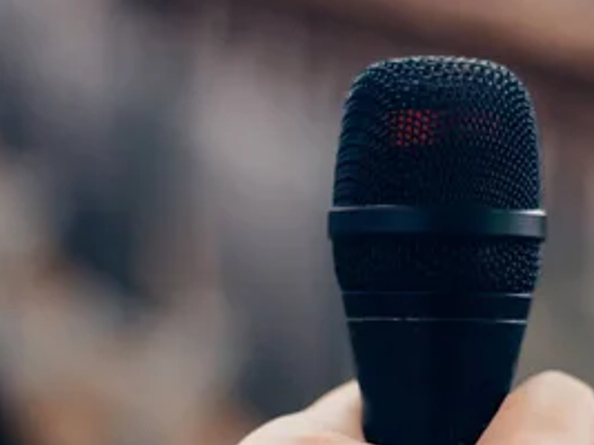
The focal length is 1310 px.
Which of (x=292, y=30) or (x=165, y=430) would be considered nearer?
(x=165, y=430)

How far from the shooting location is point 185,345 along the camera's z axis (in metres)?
2.00

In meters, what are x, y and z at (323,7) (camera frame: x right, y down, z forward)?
(0.06, -0.47, 2.90)

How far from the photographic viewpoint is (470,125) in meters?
0.40

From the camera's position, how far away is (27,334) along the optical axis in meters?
1.95

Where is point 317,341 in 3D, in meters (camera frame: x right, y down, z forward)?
(0.03, 0.19, 2.11)

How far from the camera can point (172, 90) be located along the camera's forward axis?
2.80m

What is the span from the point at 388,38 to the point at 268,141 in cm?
32

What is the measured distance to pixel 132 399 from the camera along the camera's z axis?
70.0 inches

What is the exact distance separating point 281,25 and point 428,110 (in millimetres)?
2581

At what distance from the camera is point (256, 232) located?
241 centimetres

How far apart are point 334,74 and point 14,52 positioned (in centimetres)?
66

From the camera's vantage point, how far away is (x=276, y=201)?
2.40 meters

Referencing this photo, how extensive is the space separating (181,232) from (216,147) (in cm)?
25

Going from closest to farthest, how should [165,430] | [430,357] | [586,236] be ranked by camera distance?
[430,357], [165,430], [586,236]

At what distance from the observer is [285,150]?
105 inches

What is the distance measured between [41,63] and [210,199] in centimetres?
52

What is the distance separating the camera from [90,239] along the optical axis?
96.8 inches

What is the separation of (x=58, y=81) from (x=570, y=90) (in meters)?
1.03

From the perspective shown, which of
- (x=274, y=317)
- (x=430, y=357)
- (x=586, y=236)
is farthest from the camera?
(x=586, y=236)

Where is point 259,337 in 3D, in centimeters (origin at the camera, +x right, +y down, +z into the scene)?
(-6, 19, 221)

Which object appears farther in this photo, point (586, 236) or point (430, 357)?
point (586, 236)

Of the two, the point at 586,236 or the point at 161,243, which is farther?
the point at 586,236
